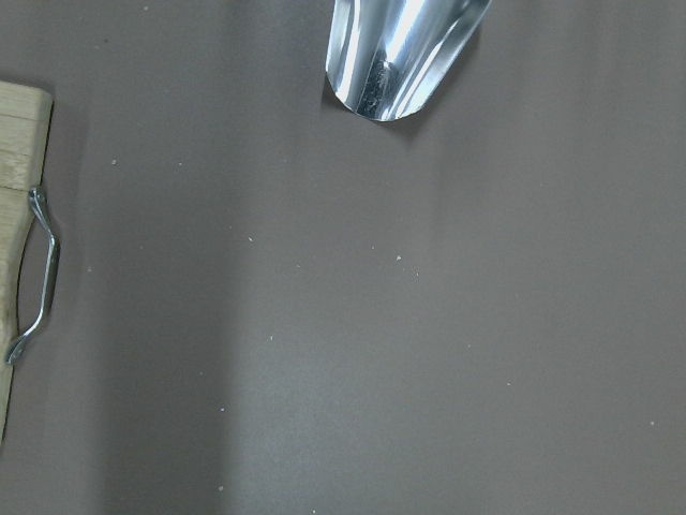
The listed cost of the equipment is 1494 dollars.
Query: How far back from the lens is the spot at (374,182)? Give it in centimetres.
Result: From where the picture was taken, the spot at (374,182) is about 34.2 cm away.
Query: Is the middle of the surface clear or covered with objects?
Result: The middle of the surface is clear apart from a few tiny pale specks.
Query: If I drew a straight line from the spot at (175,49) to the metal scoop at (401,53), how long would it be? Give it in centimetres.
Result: The segment joining the spot at (175,49) and the metal scoop at (401,53) has a length of 14.9 cm.
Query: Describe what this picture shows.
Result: A shiny, curved metal piece like a scoop sits at the top of a plain grey-brown surface, with a light wooden object that has a bent metal wire on its edge at the left.
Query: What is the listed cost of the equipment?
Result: The listed cost of the equipment is 1494 dollars.
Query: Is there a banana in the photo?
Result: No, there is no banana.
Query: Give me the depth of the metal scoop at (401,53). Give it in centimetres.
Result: The metal scoop at (401,53) sits 31.9 cm from the camera.
